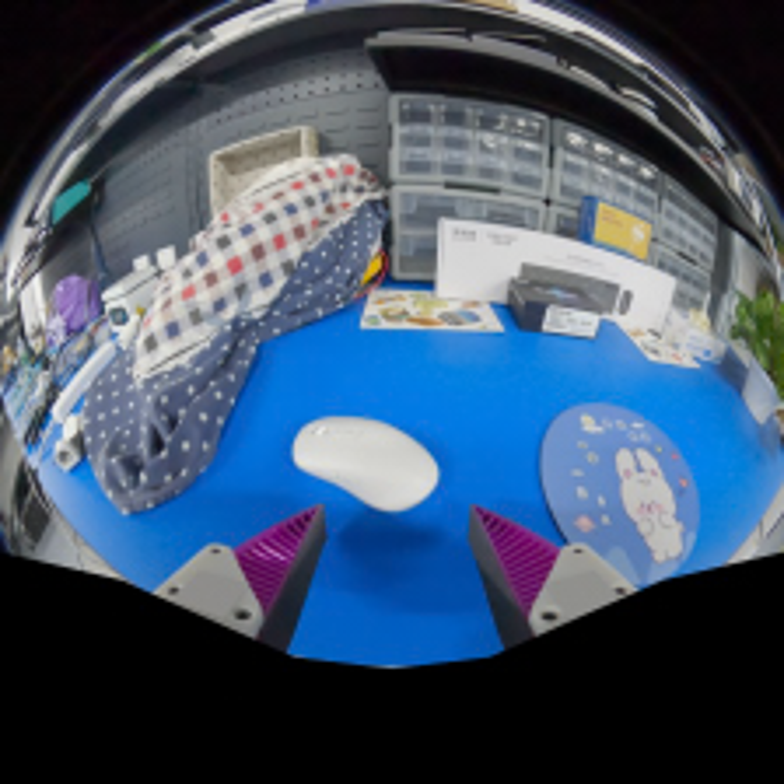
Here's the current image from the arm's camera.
true width of the white mouse at column 372, row 460 ... 6.1cm
depth of the white mouse at column 372, row 460 ... 22.4cm
